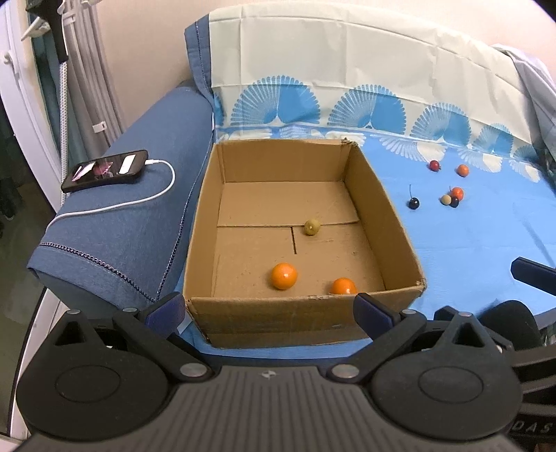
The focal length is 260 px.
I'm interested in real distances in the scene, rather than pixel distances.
d(pixel column 382, row 237, pixel column 105, row 213): 418 mm
pale fruit visible: Yep
box position in the image: column 205, row 223
camera-nearest of pixel column 464, row 232 and pixel column 124, row 61: Pixel column 464, row 232
